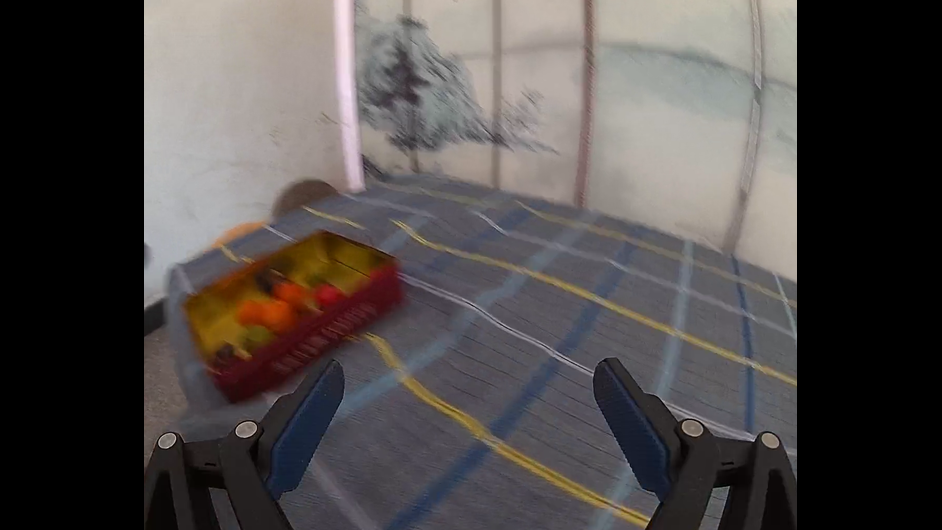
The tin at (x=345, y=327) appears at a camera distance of 0.297 m.
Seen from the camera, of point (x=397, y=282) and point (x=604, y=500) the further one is point (x=397, y=282).
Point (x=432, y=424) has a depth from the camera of 0.223 m.
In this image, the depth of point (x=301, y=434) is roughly 0.069 m.
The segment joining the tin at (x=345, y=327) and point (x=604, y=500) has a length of 0.272 m.
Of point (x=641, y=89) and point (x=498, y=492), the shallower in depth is point (x=498, y=492).
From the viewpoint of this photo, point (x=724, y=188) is 0.655 m away.
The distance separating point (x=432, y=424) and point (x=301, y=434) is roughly 0.172 m.
